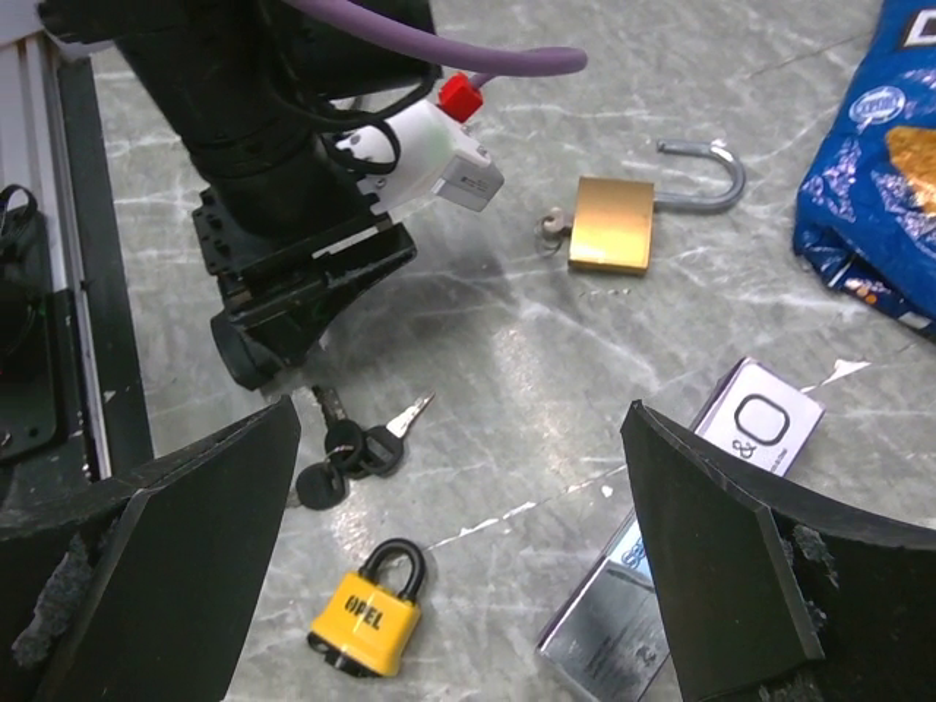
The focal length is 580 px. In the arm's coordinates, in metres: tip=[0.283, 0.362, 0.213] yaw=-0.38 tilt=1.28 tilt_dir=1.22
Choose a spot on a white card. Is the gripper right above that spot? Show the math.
White card: at (761, 424)
Spot straight below the gripper: (507, 516)
Error right in the picture ≈ 0.134 m
Error up in the picture ≈ 0.039 m
Picture right, in the arm's axes = (cos(yaw), sin(yaw)) = (cos(-0.38), sin(-0.38)) = (0.929, -0.371)
Picture up, in the arm's axes = (-sin(yaw), cos(yaw)) = (0.371, 0.929)
Move = error right · picture right + error up · picture up = 0.134 · (0.929, -0.371) + 0.039 · (0.371, 0.929) = (0.139, -0.013) m
Target = tip + move = (0.283, 0.362) + (0.139, -0.013) = (0.422, 0.349) m
Length of the move = √(0.139² + (-0.013)²) = 0.140 m
Lined up (within 0.02 m)? 0.140 ≥ 0.02, so no
